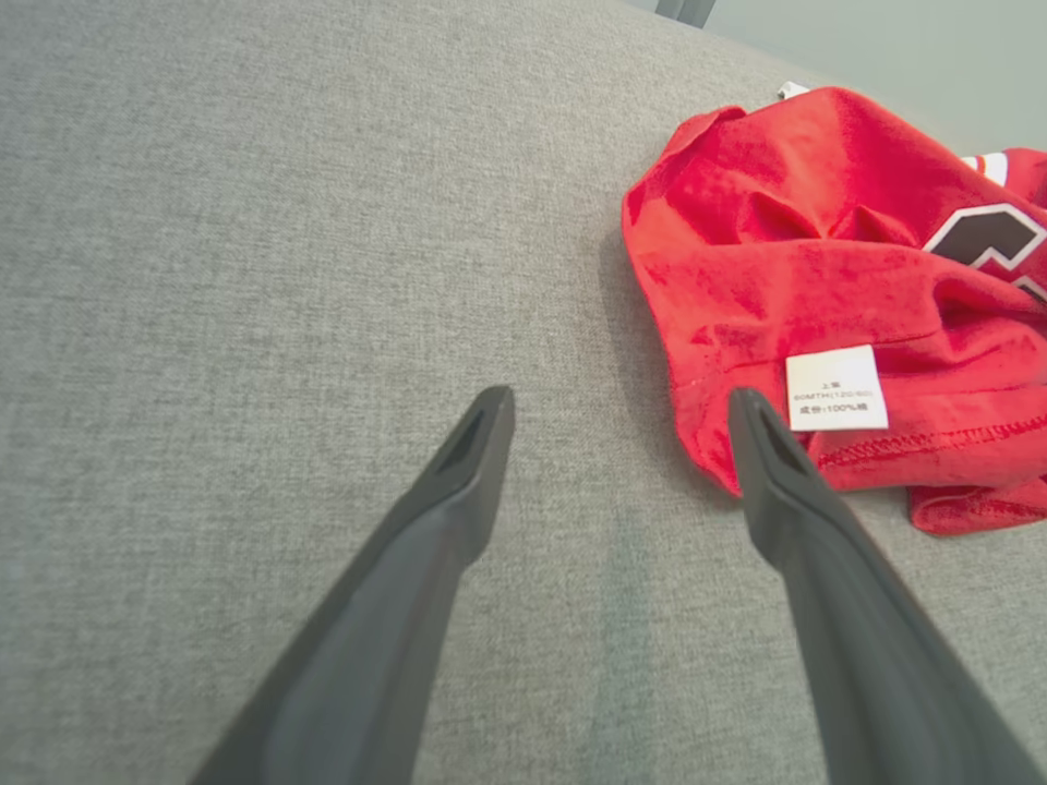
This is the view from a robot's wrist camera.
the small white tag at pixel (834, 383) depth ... 15.4 centimeters
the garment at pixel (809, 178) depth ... 20.1 centimeters
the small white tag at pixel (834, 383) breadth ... 2.5 centimeters
